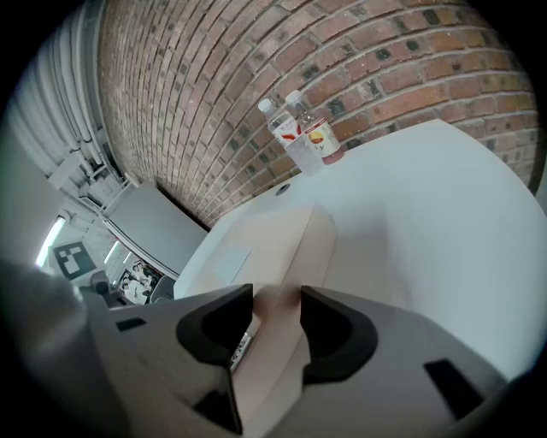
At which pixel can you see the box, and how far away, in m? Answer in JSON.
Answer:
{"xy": [268, 243], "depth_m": 0.132}

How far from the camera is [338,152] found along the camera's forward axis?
290mm

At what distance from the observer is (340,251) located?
6.03 inches

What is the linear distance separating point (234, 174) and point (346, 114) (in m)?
0.498

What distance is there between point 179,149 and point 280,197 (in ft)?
2.126

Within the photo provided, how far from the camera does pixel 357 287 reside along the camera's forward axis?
0.111 m

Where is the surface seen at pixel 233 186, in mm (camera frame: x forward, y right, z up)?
(643, -215, 183)

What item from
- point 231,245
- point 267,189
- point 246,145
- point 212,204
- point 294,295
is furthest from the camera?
point 212,204

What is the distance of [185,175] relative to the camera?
736 mm

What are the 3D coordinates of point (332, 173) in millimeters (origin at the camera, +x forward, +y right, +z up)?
(285, 137, 115)

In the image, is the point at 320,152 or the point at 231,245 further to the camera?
the point at 320,152

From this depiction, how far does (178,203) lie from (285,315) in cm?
149.6

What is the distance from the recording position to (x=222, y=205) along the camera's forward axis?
840 millimetres

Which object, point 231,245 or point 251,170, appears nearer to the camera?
point 231,245

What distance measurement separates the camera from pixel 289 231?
126 millimetres

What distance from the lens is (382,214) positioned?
0.453 ft

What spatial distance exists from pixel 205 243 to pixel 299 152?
759mm

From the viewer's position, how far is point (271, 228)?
14.2 centimetres
